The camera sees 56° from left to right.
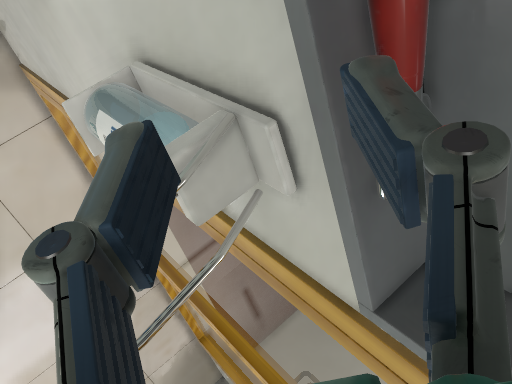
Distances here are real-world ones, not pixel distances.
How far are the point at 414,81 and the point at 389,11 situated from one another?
3.1cm

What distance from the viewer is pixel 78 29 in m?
0.699

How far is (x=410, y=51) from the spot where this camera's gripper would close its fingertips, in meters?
0.078

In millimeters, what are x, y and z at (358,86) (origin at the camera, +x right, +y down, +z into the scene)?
(24, -25, 113)

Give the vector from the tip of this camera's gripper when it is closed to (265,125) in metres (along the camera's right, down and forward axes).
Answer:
(0.007, -0.039, 0.242)

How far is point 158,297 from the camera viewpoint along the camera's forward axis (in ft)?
7.140

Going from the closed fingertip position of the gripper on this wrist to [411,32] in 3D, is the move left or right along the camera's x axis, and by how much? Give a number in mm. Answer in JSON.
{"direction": "right", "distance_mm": 53}

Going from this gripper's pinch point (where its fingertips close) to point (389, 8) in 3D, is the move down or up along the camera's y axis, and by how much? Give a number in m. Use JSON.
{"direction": "up", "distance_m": 0.048}

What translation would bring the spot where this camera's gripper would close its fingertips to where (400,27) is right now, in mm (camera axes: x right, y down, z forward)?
(49, -43, 35)

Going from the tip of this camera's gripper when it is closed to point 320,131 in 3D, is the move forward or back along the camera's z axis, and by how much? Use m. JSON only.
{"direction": "forward", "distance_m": 0.066}

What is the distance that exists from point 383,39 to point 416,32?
0.43 inches

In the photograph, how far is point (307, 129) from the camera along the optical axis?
0.351 metres

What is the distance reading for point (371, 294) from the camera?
25.2 cm

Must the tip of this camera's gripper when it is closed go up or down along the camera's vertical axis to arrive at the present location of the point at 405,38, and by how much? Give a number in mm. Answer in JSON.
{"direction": "up", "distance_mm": 41}

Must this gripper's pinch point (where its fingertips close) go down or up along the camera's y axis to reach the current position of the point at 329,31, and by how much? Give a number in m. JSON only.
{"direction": "up", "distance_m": 0.043}

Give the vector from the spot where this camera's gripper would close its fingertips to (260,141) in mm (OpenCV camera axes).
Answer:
(4, -29, 262)

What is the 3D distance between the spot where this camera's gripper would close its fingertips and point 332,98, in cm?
6.3

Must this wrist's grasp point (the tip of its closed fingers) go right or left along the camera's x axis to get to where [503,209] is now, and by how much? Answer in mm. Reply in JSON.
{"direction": "right", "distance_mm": 47}

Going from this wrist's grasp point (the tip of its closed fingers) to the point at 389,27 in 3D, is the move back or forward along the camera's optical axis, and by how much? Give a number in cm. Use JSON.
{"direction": "forward", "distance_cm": 3.6}

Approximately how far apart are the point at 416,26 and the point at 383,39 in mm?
11
